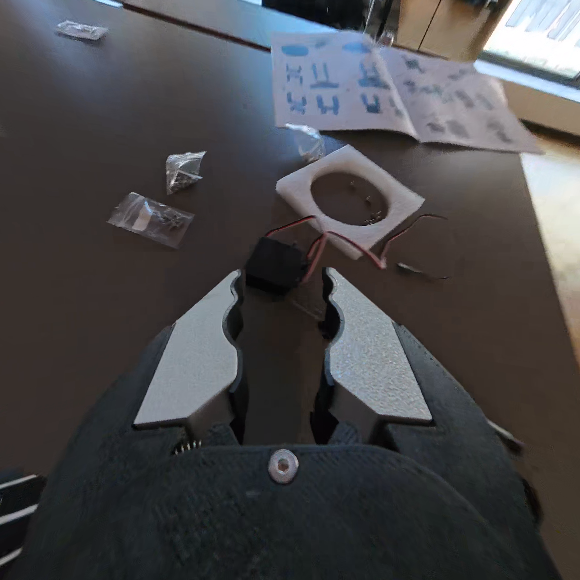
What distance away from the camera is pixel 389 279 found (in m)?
0.24

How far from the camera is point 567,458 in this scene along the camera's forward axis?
18.7 cm

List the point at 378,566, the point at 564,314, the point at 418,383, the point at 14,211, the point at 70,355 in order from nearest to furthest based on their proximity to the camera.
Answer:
the point at 378,566 → the point at 418,383 → the point at 70,355 → the point at 14,211 → the point at 564,314

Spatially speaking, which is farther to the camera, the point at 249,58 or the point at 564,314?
the point at 249,58

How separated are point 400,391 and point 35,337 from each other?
232 millimetres

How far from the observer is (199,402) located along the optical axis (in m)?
0.07

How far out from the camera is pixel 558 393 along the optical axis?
211mm

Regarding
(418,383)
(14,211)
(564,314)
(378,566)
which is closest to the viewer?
(378,566)

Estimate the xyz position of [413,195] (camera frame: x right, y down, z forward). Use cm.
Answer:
(13.6, -10.5, 28.0)

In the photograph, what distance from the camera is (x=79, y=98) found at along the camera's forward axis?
0.972 ft

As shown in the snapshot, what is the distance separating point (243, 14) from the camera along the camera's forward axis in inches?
18.63

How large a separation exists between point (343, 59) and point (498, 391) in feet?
1.69

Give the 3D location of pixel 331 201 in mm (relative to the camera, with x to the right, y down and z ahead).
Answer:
(45, -98, 277)

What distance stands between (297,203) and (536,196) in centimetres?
294.0

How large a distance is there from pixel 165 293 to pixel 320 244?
0.472ft

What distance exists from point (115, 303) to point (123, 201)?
105 millimetres

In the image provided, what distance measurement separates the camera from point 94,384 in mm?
165

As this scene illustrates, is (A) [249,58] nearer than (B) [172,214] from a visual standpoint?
No

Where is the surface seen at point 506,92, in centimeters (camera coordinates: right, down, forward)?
(211.1, -193.0, 247.7)

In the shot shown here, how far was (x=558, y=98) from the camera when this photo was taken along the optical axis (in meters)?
2.43

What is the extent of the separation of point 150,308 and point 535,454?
30.8 cm

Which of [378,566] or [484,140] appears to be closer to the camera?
[378,566]

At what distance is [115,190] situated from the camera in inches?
9.50
